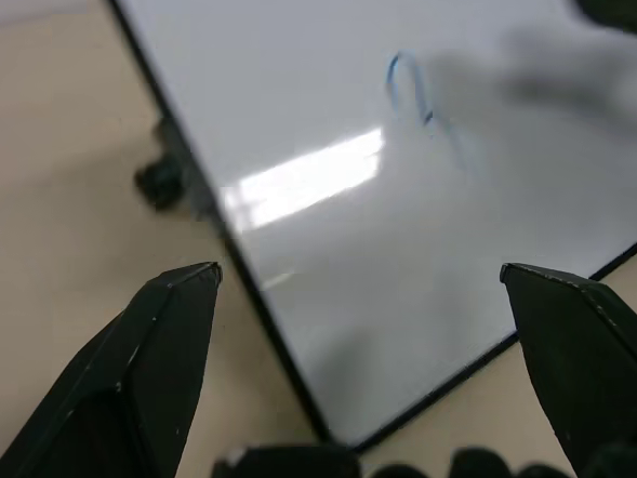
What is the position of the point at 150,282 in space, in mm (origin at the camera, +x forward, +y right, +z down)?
(83, -33, 9)

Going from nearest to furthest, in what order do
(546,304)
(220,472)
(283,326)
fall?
(220,472)
(546,304)
(283,326)

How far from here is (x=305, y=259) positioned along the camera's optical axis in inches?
6.34

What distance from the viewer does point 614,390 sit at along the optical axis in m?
0.066

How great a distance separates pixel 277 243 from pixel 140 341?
95 mm

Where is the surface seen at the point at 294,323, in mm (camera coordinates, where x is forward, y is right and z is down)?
(155, -9, 31)

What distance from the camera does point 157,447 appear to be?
68mm

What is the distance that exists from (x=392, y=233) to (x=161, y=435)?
0.406 ft

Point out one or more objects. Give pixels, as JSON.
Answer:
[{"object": "small knob", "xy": [161, 178]}]

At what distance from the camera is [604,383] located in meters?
0.069

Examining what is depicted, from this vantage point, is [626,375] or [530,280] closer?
[626,375]

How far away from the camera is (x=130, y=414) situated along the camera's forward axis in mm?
62

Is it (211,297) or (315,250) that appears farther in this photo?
(315,250)

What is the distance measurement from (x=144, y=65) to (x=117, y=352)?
12.5 centimetres

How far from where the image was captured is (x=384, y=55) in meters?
0.189

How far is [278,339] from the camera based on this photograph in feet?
0.506

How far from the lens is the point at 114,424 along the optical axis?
6.2cm

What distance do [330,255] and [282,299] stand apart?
0.082 feet
